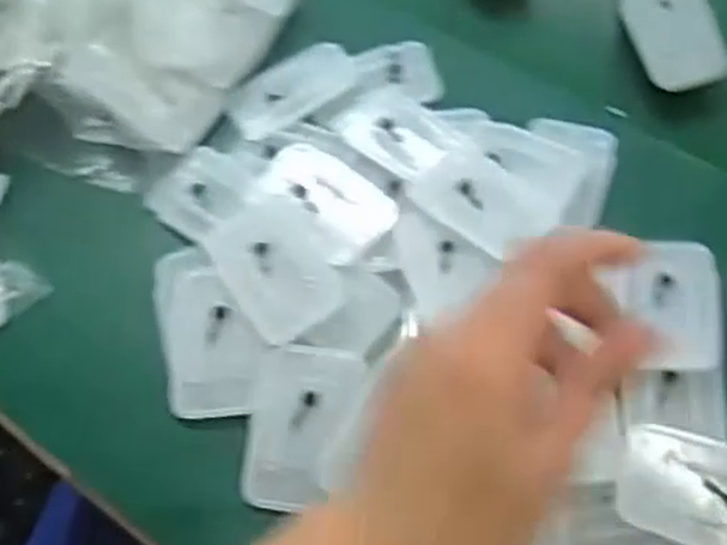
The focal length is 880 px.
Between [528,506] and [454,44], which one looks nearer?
[528,506]

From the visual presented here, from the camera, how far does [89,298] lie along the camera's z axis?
50.6 cm

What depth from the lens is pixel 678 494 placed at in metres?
0.353

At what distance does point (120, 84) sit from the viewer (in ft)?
1.505

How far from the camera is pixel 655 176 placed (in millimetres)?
449

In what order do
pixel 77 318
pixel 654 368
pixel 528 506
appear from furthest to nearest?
1. pixel 77 318
2. pixel 654 368
3. pixel 528 506

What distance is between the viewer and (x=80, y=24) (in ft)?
1.503

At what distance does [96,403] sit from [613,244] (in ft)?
1.095

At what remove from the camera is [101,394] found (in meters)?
0.508

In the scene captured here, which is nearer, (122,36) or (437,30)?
(122,36)

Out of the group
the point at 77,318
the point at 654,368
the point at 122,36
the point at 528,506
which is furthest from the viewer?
the point at 77,318

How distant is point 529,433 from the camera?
0.255 m

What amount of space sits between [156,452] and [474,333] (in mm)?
311

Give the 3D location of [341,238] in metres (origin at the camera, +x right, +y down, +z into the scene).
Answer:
(-0.009, -0.016, 0.411)

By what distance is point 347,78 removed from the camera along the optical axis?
471 millimetres

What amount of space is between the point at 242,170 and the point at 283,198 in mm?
36

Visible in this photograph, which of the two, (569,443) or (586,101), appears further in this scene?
(586,101)

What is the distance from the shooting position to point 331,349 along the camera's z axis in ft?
1.298

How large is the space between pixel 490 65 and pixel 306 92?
10.9 centimetres

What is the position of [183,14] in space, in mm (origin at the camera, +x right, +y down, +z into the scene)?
(-92, -134, 465)

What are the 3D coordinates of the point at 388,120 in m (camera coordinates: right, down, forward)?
(0.013, -0.079, 0.454)

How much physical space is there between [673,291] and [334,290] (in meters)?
0.155

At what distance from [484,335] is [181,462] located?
1.020 ft
